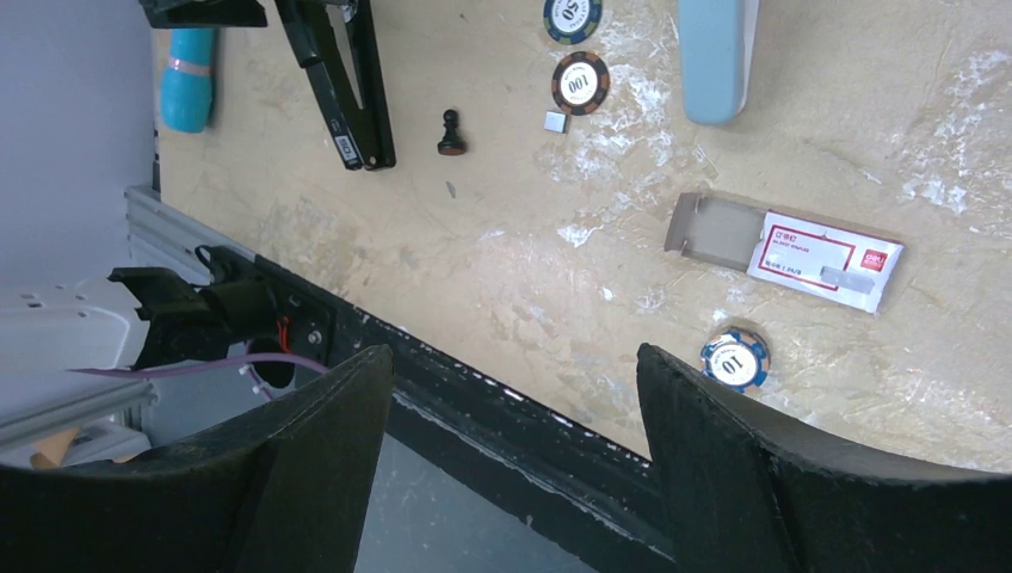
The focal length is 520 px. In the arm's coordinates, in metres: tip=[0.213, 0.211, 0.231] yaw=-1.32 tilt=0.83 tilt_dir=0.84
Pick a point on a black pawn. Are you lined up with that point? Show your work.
Black pawn: pixel (451, 146)
Going straight down, the gripper lands at: (687, 288)
Offset right in the image ≈ -0.170 m
Offset up in the image ≈ 0.096 m
Image right, in the arm's axes = (cos(yaw), sin(yaw)) = (cos(-1.32), sin(-1.32)) = (0.248, -0.969)
Image up, in the arm's axes = (-sin(yaw), cos(yaw)) = (0.969, 0.248)
Move = offset right × image right + offset up × image up = -0.170 × (0.248, -0.969) + 0.096 × (0.969, 0.248) = (0.051, 0.189) m
New position = tip + move = (0.213, 0.211) + (0.051, 0.189) = (0.264, 0.400) m
Length of the move = √(0.051² + 0.189²) = 0.196 m
Lined up (within 0.02 m)? 0.196 ≥ 0.02, so no
